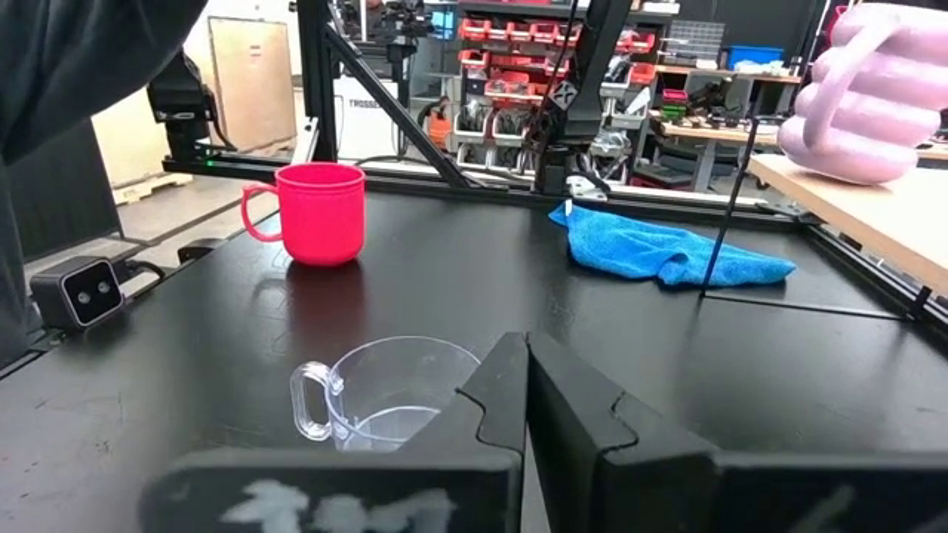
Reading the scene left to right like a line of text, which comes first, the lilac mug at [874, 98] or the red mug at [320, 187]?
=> the red mug
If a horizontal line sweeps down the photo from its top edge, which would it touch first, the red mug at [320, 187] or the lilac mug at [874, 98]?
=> the lilac mug
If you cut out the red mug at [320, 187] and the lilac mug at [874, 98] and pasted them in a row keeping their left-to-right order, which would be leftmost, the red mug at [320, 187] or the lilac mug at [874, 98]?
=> the red mug
